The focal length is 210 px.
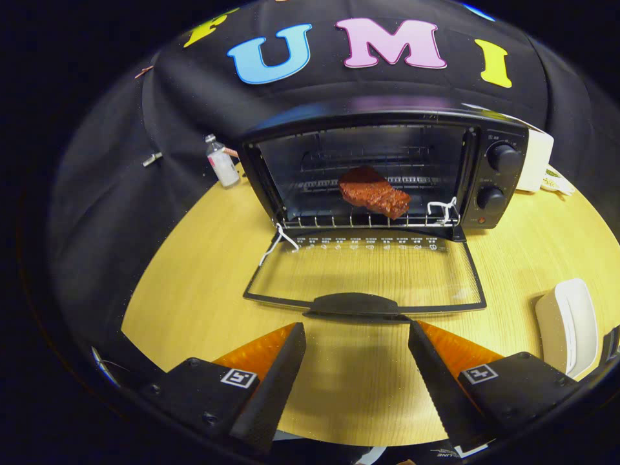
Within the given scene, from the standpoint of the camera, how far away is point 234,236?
1.342 feet

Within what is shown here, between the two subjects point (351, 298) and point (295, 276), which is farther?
point (295, 276)

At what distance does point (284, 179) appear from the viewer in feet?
1.022

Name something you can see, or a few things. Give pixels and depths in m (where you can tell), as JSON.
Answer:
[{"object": "door handle", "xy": [353, 303], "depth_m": 0.184}, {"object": "counter", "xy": [192, 290], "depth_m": 0.328}, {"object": "toaster oven", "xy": [379, 171]}]

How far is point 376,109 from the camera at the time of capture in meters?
0.159

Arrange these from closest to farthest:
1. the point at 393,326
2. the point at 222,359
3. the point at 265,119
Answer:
the point at 222,359 < the point at 393,326 < the point at 265,119

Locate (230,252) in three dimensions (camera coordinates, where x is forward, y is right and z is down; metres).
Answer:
(0.376, -0.151, 0.040)

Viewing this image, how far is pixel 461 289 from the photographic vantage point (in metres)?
0.194

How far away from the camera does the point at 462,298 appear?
18.5 centimetres

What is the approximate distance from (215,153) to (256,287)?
0.427 meters

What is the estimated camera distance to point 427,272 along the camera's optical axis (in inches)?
8.97

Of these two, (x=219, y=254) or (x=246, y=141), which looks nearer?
(x=246, y=141)

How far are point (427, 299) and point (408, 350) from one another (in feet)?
0.235

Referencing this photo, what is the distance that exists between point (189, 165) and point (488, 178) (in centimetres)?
95.2

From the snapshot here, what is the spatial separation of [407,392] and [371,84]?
85.1 centimetres

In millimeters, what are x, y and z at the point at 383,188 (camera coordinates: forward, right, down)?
(226, 82, -59)

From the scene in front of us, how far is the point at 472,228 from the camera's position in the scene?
0.751ft

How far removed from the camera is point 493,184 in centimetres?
16.8
